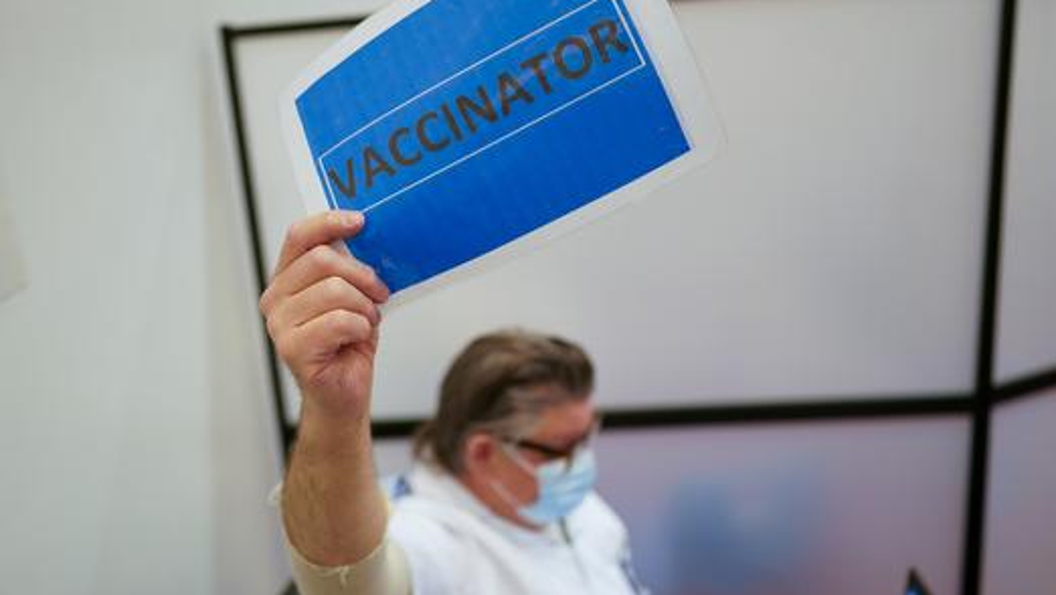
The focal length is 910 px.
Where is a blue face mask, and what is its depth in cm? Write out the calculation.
Pixel: (557, 486)
Edge pixels: (520, 515), (593, 456)
Apparent size = sqrt((593 - 520)^2 + (515 - 456)^2) = 94 px
Physical size ≈ 11.5 cm
Distance = focal length * physical size / apparent size = 910 * 11.5 / 94 = 111.3 cm
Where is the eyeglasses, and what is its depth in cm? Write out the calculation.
Pixel: (559, 450)
Edge pixels: (506, 442), (593, 438)
Apparent size = sqrt((593 - 506)^2 + (442 - 438)^2) = 87 px
Physical size ≈ 10.6 cm
Distance = focal length * physical size / apparent size = 910 * 10.6 / 87 = 110.9 cm
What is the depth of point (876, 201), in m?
1.181
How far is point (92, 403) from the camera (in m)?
0.950
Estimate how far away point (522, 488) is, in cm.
111.8
